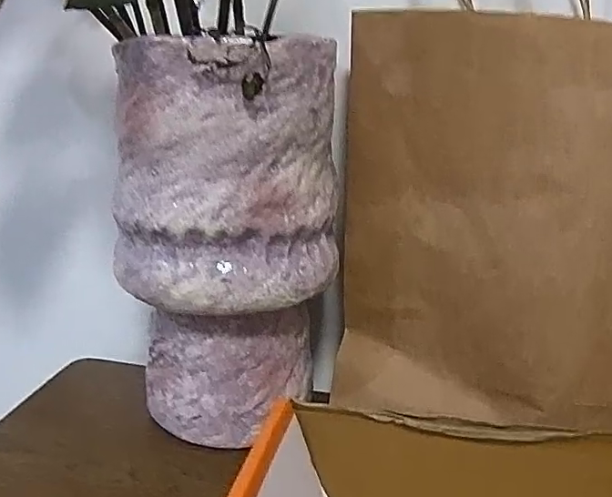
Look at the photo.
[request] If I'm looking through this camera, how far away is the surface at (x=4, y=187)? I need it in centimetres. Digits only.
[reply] 53.7
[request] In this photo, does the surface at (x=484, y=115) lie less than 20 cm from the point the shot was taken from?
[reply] nope
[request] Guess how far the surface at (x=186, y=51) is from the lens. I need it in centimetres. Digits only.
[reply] 31.7
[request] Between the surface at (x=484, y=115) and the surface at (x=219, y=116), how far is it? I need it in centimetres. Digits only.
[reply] 14.4
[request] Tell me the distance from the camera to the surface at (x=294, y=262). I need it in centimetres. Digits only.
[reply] 37.0
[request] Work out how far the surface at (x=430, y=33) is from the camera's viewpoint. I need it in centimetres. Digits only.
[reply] 37.1
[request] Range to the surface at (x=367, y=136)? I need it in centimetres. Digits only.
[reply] 39.9
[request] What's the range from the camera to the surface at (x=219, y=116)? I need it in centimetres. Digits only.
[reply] 33.3
